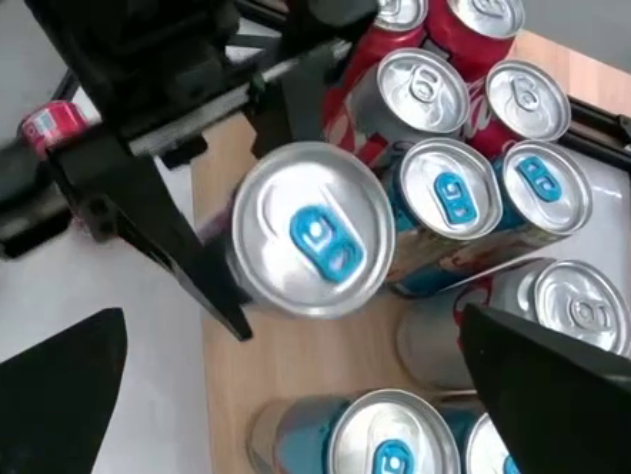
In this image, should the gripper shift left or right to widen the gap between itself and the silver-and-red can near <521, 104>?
Left.

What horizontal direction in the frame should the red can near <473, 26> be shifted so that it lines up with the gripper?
Left.

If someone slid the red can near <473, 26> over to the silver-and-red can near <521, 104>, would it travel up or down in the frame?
Down.

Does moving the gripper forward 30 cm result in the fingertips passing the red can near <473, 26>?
Yes.

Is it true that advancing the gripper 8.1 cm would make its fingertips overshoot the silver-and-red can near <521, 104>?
No.

